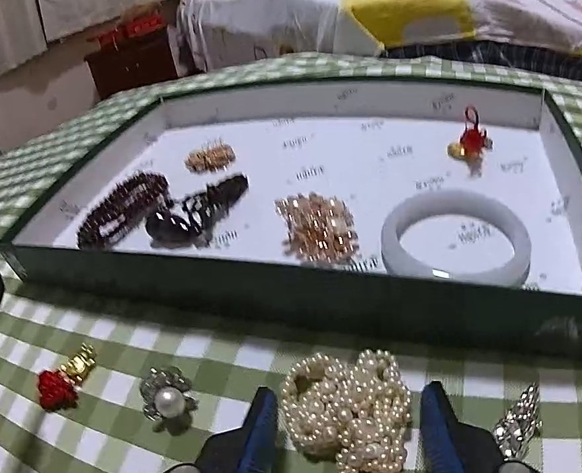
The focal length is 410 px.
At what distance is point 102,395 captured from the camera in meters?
0.147

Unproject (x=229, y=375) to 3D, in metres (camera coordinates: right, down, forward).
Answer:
(-0.024, 0.051, 0.145)

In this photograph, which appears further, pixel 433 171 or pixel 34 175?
pixel 34 175

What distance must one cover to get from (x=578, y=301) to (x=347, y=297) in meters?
0.075

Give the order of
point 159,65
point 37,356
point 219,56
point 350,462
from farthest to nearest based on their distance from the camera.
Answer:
point 159,65 → point 219,56 → point 37,356 → point 350,462

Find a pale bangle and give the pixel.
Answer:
(456, 241)

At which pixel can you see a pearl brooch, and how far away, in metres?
(168,400), 0.126 metres

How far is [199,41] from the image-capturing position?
1637 mm

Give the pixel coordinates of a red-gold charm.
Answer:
(469, 142)

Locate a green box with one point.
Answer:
(294, 301)

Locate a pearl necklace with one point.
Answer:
(354,427)

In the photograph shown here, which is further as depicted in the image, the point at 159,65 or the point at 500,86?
the point at 159,65

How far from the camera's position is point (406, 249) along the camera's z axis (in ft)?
0.580

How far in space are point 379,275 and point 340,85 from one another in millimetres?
214

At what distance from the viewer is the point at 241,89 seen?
1.055ft

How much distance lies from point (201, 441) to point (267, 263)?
6.6cm

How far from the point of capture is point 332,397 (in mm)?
119

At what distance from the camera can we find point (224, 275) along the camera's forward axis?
5.71 inches

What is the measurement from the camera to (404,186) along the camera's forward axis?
8.52 inches

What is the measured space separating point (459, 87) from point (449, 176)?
0.292 feet

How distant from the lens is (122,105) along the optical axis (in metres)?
0.494

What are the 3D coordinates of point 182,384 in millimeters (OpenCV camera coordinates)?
(-40, 51, 133)
